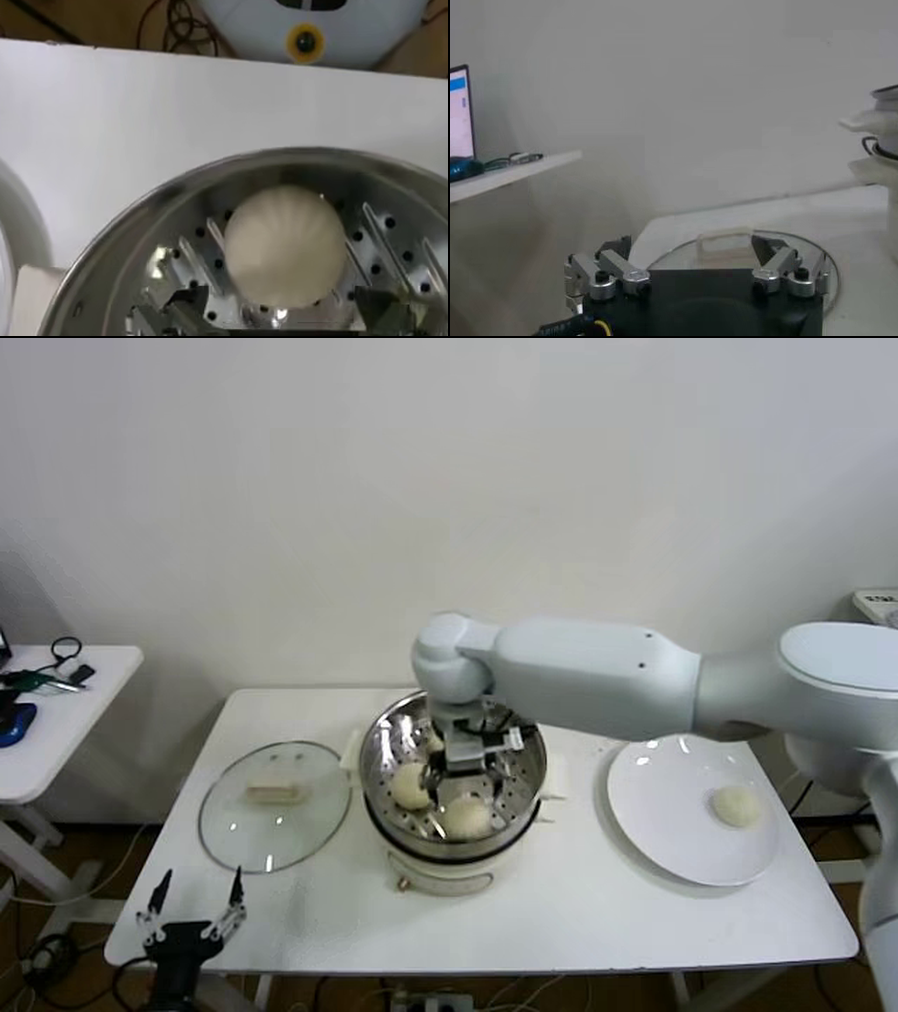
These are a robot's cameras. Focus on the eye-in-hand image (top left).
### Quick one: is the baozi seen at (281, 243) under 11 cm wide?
yes

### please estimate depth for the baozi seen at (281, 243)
It's 215 mm away.

